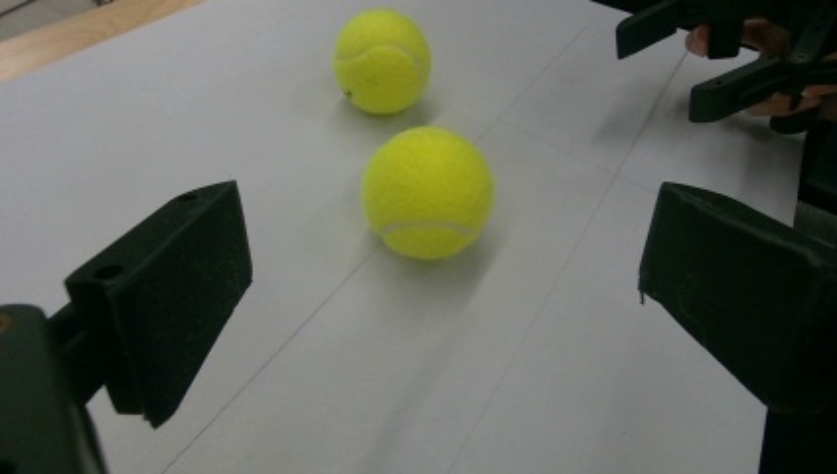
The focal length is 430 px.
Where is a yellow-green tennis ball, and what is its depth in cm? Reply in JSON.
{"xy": [381, 52], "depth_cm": 26.3}
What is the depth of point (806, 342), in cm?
6.1
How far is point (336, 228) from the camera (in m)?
0.245
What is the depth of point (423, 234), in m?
0.198
